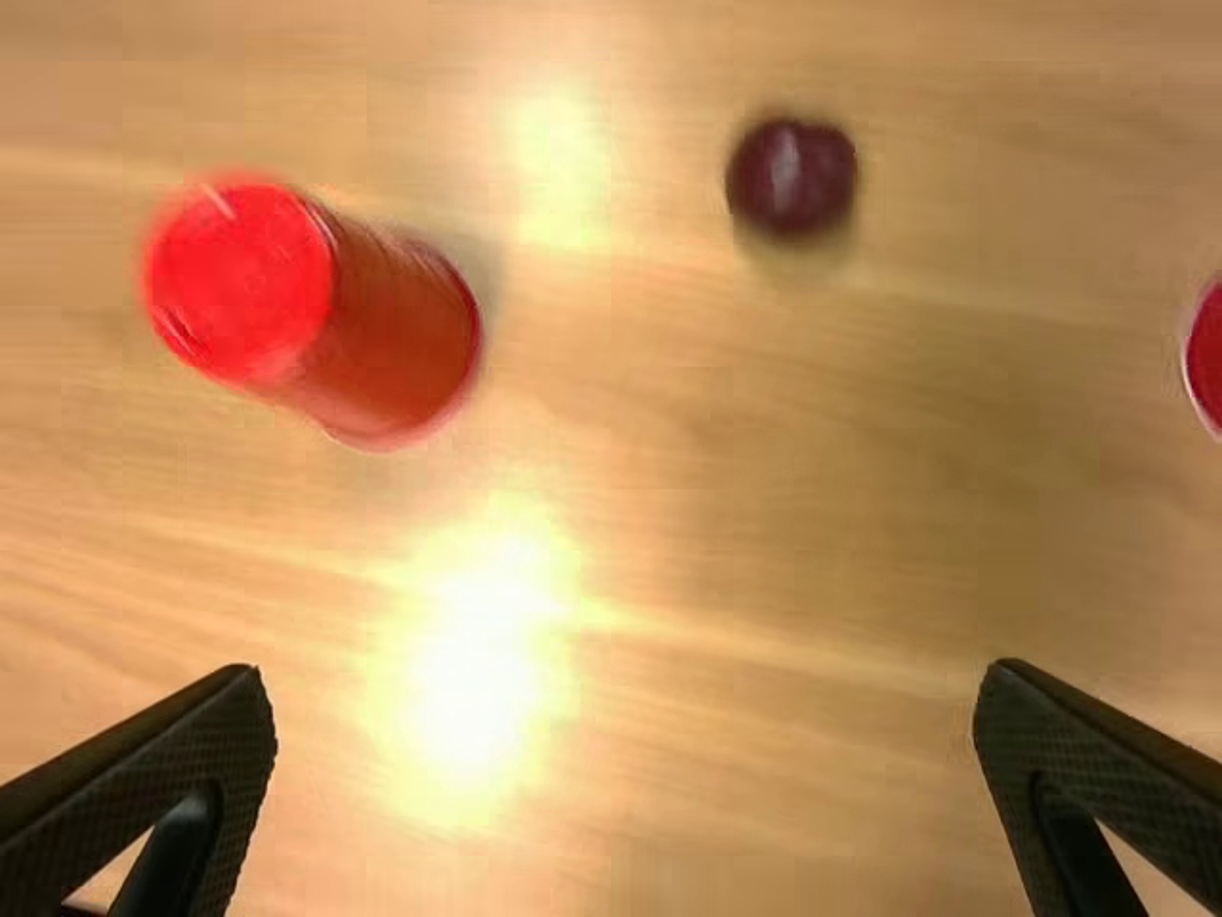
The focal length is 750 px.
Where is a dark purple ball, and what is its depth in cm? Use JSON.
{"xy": [793, 176], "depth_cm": 28.0}
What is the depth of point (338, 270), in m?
0.225
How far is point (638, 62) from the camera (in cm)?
32.7
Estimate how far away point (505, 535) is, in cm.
33.0
